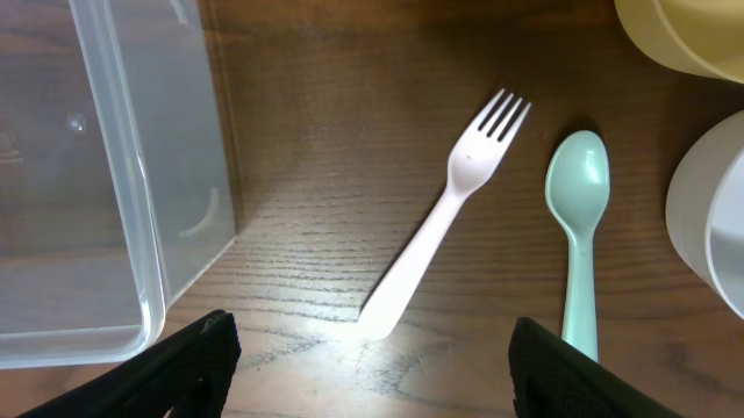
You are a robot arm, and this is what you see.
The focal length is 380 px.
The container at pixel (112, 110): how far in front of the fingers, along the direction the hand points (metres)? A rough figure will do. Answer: Approximately 0.04 metres.
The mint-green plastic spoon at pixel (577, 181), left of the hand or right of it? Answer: Right.
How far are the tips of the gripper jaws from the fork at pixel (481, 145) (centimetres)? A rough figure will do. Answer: Approximately 14 centimetres.
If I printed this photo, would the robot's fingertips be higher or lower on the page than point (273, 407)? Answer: Higher.
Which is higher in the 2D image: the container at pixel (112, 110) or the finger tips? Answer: The container at pixel (112, 110).
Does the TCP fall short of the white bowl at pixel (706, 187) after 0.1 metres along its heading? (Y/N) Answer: N.
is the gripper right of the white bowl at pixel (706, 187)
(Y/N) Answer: N.
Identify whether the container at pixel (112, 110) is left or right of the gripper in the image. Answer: Left.
